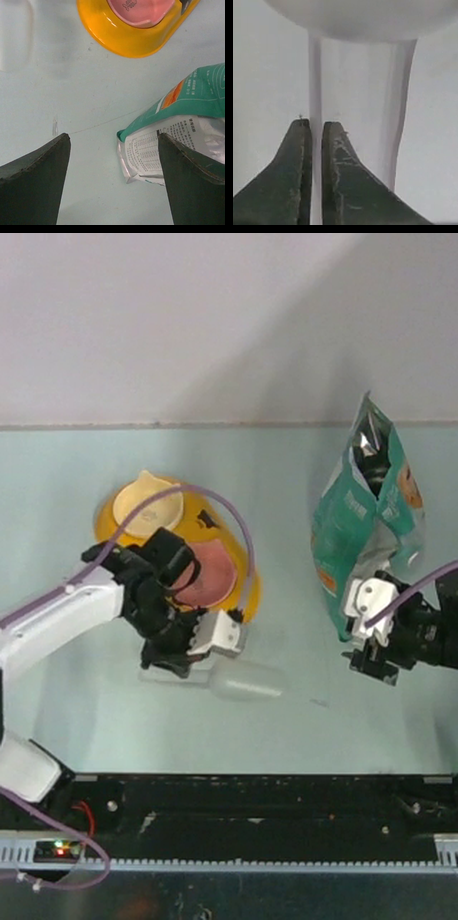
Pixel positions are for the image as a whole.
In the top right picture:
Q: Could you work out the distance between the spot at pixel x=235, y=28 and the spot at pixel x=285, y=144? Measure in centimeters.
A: Somewhere around 8 centimeters.
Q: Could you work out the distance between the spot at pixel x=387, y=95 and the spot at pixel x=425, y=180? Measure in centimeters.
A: Somewhere around 5 centimeters.
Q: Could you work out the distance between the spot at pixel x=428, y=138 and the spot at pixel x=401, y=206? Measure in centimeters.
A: Somewhere around 14 centimeters.
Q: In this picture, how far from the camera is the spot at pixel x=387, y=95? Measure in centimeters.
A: That's 21 centimeters.
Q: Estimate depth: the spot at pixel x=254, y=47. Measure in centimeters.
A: Roughly 19 centimeters.
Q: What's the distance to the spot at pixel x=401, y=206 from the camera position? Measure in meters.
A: That's 0.09 meters.
